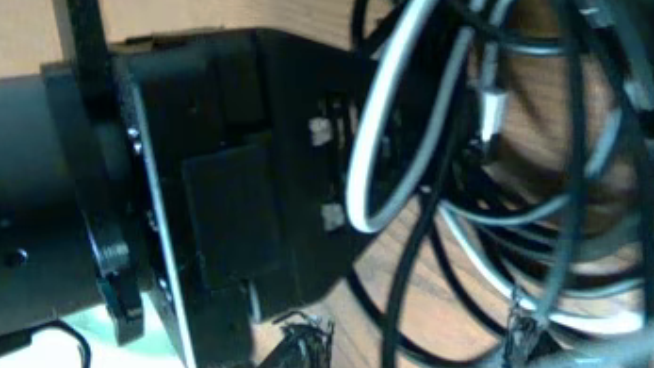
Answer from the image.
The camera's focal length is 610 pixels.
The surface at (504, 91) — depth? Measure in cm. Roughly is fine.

about 18 centimetres

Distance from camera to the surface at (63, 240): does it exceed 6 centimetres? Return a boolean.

true

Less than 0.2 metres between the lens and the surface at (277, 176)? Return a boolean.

true

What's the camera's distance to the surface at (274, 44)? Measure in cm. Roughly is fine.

about 13 centimetres

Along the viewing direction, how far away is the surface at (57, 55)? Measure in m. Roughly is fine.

about 0.76 metres

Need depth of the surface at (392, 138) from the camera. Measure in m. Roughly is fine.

about 0.16 metres

